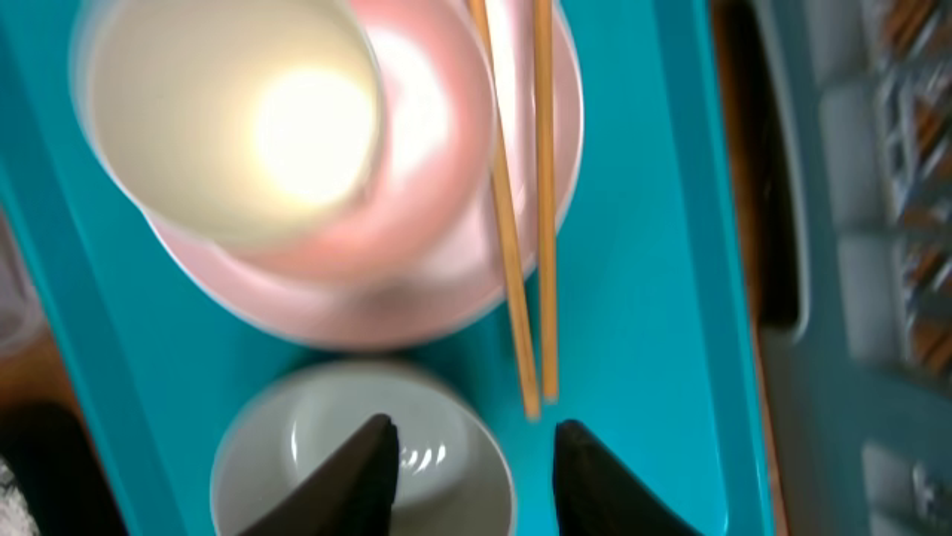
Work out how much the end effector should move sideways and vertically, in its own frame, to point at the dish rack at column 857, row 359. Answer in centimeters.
right 14.7 and down 4.0

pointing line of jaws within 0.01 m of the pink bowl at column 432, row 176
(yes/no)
no

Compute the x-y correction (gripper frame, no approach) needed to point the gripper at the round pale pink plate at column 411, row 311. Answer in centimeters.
left 2.8 and down 3.8

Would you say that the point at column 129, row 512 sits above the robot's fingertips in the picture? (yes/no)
no

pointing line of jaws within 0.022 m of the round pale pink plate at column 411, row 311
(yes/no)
no

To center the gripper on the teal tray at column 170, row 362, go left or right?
left

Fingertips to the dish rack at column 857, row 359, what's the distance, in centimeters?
17.2

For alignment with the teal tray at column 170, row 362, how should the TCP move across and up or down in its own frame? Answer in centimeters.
left 14.5 and down 6.7

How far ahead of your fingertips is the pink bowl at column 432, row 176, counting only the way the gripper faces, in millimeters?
138

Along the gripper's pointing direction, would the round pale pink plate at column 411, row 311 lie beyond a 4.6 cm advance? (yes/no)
yes

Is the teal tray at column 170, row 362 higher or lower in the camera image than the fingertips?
higher

